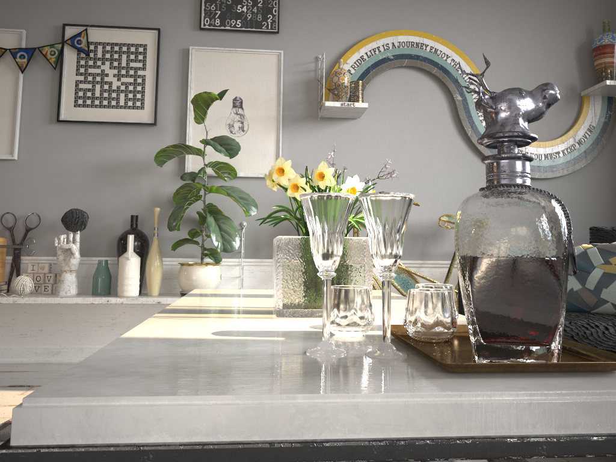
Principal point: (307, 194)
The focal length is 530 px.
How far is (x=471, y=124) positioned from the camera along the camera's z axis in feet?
11.1

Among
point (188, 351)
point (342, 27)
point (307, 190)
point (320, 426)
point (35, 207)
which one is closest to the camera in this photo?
point (320, 426)

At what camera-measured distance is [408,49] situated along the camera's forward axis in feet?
11.2

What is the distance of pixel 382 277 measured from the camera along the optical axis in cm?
75

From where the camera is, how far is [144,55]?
3.26 m

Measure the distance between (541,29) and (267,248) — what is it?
7.62 ft

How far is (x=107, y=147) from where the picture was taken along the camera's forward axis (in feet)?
10.5

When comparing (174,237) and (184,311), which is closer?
(184,311)

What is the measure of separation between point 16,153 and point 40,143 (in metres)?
0.14

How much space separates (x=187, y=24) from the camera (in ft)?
10.9

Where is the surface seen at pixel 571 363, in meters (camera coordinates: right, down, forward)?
(0.31, 0.20, 0.63)

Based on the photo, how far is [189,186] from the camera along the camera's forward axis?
3102mm

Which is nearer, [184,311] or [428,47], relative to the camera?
[184,311]

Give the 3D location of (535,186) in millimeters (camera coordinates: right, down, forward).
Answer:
(1464, -51, 3430)

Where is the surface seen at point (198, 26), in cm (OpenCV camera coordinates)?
(-69, -105, 333)

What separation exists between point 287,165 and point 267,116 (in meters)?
2.20

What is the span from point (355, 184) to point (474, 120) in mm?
2470

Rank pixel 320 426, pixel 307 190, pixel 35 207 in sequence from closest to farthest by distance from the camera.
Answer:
pixel 320 426
pixel 307 190
pixel 35 207

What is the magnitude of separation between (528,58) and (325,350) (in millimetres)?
3318

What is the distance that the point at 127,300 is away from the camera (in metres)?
2.83

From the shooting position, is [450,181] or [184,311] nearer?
[184,311]

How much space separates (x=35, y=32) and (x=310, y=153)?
1.82 metres

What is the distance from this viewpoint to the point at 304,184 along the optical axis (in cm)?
116
